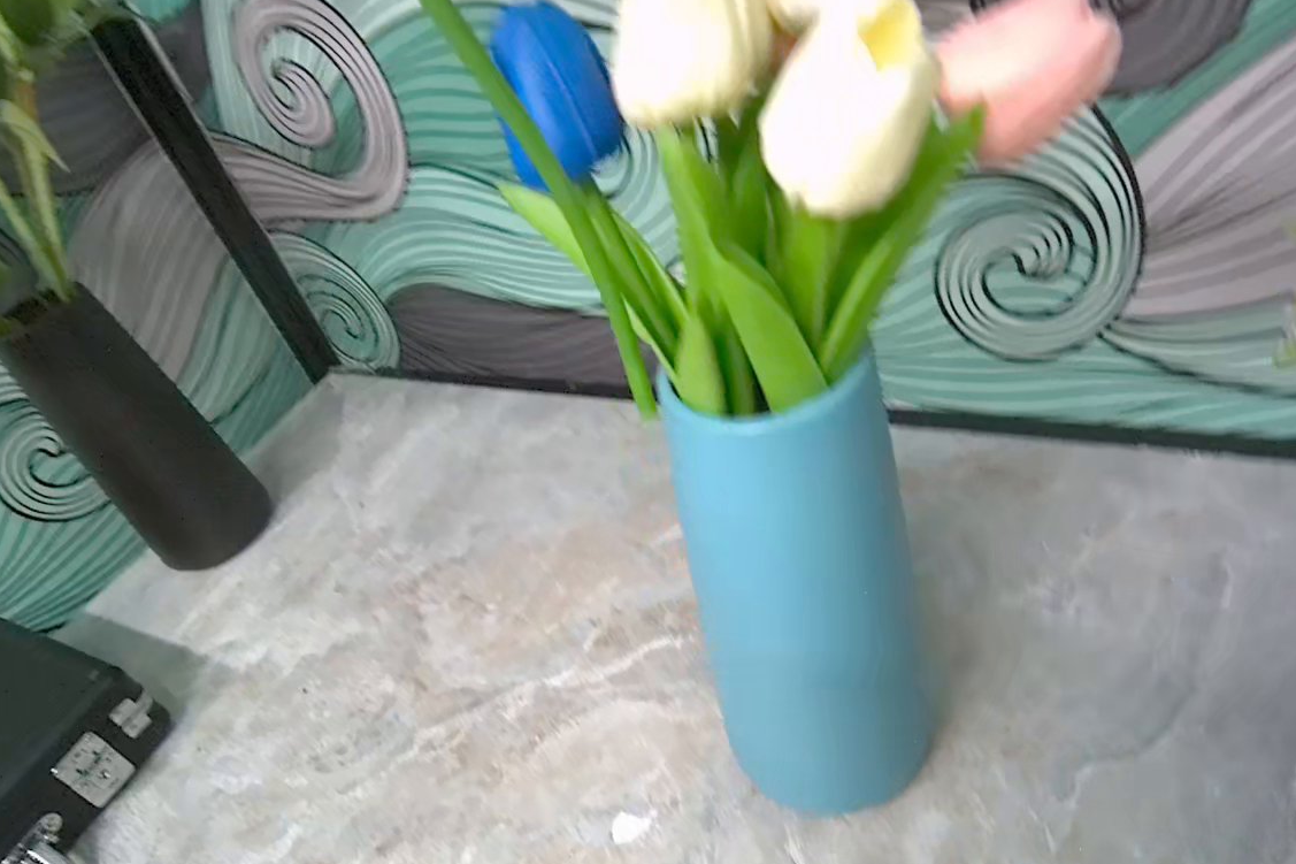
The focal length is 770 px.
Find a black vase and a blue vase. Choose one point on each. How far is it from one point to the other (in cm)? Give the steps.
Black vase: at (108, 399), depth ≈ 56.8 cm
Blue vase: at (783, 486), depth ≈ 25.6 cm
Difference across the image ≈ 44.5 cm
Depth difference = 56.8 - 25.6 = 31.2 cm
Distance = √(difference across the image² + depth difference²) = √(44.5² + 31.2²) = 54.3 cm
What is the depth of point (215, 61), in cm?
67.5
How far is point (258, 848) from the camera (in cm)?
45.4
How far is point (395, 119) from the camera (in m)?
0.638
